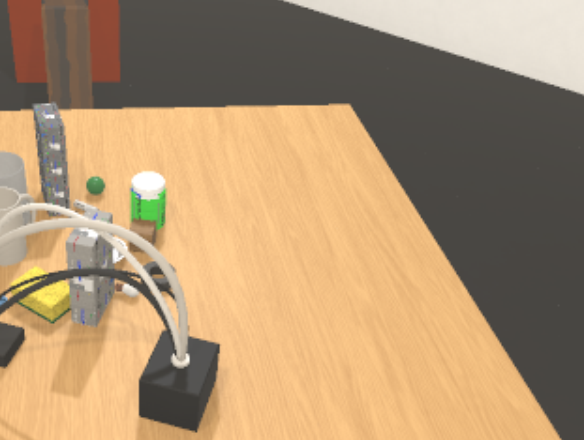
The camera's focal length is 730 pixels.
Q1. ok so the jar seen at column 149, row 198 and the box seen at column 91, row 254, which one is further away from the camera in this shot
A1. The jar

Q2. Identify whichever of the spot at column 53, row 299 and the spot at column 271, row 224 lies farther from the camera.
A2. The spot at column 271, row 224

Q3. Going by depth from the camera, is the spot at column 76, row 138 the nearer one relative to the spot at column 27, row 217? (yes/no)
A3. No

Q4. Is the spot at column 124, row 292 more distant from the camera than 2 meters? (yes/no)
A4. No

